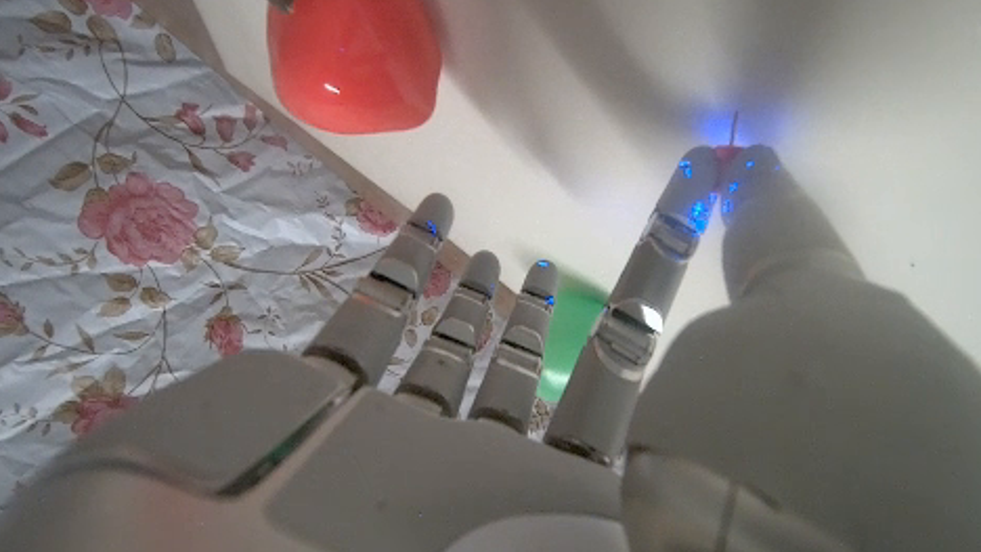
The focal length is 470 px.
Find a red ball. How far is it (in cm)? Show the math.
Pixel: (353, 61)
Endpoints: (269, 51), (431, 19)
Span in pixels = sqrt((431 - 269)^2 + (51 - 19)^2) = 165 px
Physical span: about 5.3 cm
Distance from the camera = focal length * physical span / span in pixels = 470 * 5.3 / 165 = 15.1 cm
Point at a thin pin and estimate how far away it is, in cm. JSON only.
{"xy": [734, 124], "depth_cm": 13.5}
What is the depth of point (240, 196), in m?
0.47
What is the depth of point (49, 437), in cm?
41.5
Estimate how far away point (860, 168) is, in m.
0.12
